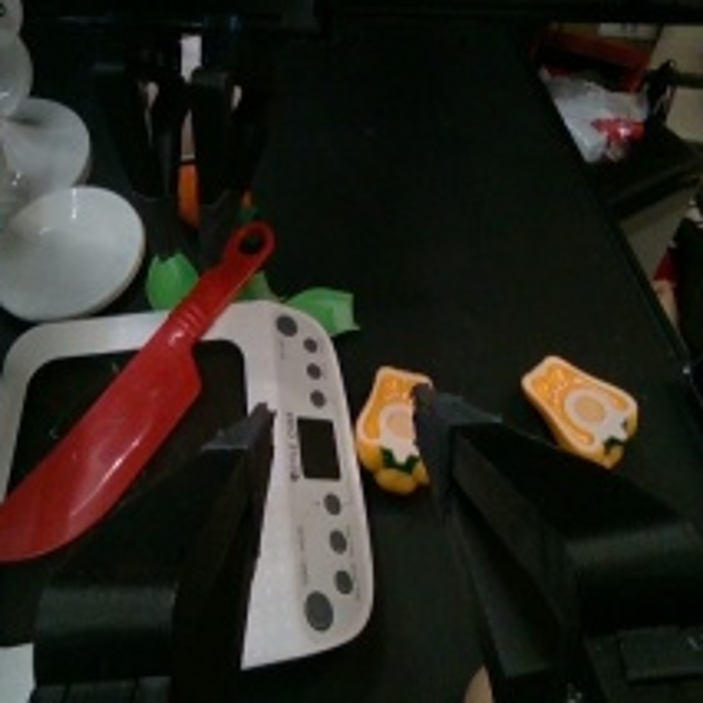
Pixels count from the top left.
closer to viewer the spot at pixel (x=410, y=698) vs the spot at pixel (x=374, y=338): the spot at pixel (x=410, y=698)
closer to viewer the spot at pixel (x=463, y=678) vs the spot at pixel (x=344, y=245): the spot at pixel (x=463, y=678)
closer to viewer the spot at pixel (x=321, y=684) vs the spot at pixel (x=427, y=278): the spot at pixel (x=321, y=684)
the spot at pixel (x=394, y=295) depth value: 41.3 cm
